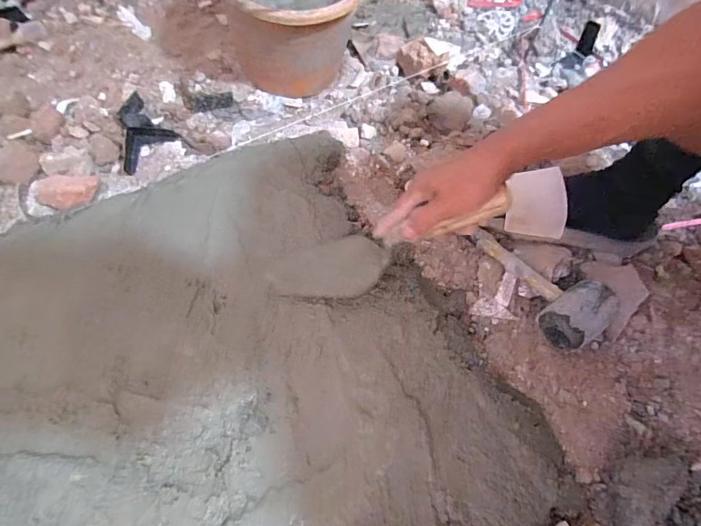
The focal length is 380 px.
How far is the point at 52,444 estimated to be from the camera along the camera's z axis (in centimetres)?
38.6

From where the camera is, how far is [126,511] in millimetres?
358

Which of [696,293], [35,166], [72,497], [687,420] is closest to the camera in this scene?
[72,497]

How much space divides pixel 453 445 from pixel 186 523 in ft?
0.870

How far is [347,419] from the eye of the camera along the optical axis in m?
0.398

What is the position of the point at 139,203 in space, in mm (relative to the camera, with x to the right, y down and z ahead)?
(-297, -84, 538)

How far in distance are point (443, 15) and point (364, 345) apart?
79.1 cm

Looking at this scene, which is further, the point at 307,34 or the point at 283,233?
the point at 307,34

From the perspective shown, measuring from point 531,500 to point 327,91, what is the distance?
0.687 meters

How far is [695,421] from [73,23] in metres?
1.210

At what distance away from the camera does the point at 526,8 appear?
0.854m

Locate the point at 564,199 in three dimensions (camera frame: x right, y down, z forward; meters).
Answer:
(0.281, -0.083, 0.500)

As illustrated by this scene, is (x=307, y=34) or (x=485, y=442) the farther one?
(x=307, y=34)

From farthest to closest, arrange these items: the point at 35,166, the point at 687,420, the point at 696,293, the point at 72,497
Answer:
the point at 35,166, the point at 696,293, the point at 687,420, the point at 72,497

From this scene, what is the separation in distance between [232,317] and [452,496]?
0.985 ft

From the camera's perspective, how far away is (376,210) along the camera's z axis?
56.7 centimetres

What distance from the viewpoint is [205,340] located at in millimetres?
445

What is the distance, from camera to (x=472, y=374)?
0.424m

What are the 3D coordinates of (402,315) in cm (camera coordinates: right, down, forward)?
(6.2, 6.3, 45.6)

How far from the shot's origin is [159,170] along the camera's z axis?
623mm

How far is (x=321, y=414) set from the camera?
1.317ft

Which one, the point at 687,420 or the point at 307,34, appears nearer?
the point at 687,420

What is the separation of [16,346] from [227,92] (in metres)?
0.503
